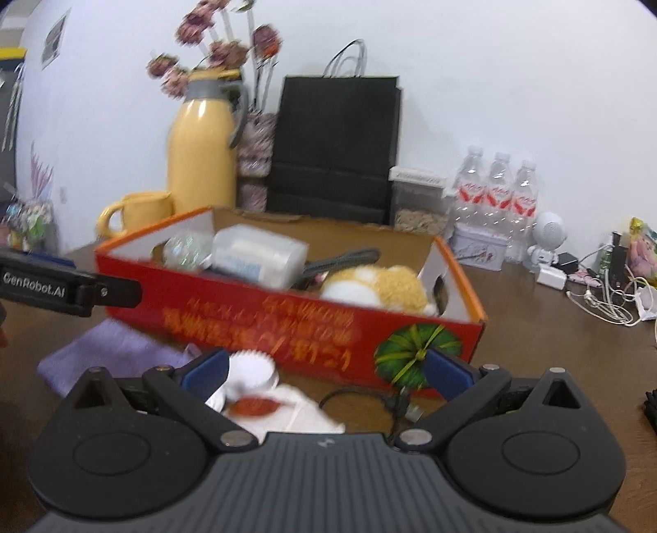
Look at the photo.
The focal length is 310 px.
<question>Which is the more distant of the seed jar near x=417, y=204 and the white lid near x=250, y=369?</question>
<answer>The seed jar is the farther one.</answer>
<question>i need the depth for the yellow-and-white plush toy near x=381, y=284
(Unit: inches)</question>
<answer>Its depth is about 10.6 inches.</answer>
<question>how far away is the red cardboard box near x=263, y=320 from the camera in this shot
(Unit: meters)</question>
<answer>Close to 0.204 meters.</answer>
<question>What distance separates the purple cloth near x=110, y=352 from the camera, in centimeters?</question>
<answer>Roughly 20.2 centimeters from the viewpoint.</answer>
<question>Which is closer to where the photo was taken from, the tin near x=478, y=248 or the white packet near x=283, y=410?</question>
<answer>Closer: the white packet</answer>
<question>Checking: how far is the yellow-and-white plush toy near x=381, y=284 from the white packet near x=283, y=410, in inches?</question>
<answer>Best guess: 5.6 inches.</answer>
